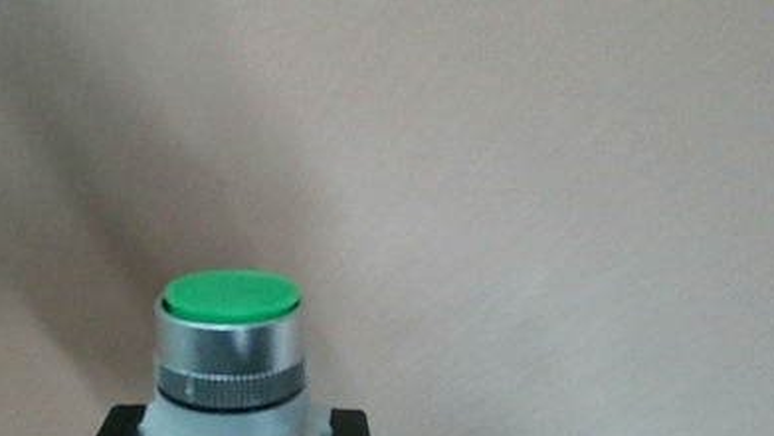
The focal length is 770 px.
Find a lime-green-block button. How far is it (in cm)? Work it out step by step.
Position in the image: (210, 296)
Edge pixels: (165, 297), (299, 297)
Span in the image = 299 - 165 = 134 px
True span ≈ 2.4 cm
Depth = focal length · true span / span in the image = 770 · 2.4 / 134 = 13.8 cm
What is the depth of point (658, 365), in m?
0.203
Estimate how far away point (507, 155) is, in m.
0.192
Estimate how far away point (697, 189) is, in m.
0.196
